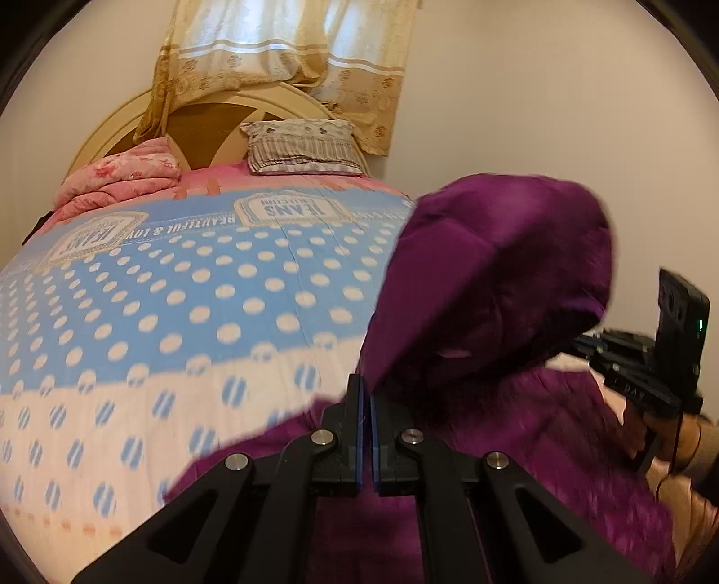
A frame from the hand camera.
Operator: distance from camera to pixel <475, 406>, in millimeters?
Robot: Close to 243 millimeters.
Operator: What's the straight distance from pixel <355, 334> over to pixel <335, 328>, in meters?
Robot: My estimate is 0.026 meters.
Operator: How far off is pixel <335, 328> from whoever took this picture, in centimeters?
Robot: Around 34.4 centimeters.
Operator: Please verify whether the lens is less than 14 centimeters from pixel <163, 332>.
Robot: No
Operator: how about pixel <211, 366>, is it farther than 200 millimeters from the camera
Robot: Yes
